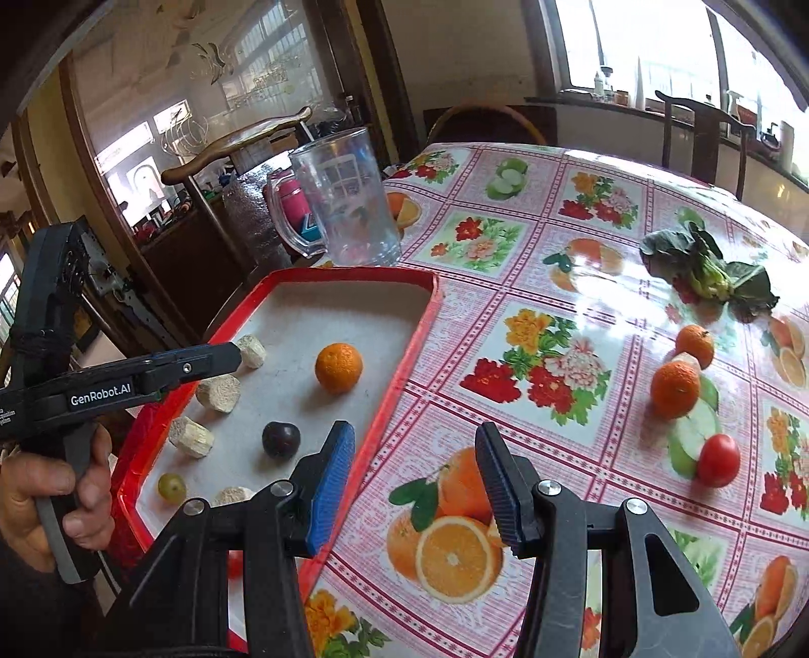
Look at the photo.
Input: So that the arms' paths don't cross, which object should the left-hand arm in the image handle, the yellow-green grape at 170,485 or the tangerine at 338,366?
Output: the yellow-green grape
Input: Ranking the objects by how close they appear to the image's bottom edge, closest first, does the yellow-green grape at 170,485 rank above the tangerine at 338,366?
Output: yes
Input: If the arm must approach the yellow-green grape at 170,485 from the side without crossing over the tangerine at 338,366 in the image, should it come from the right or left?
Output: left
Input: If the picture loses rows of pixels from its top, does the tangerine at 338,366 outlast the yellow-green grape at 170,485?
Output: no
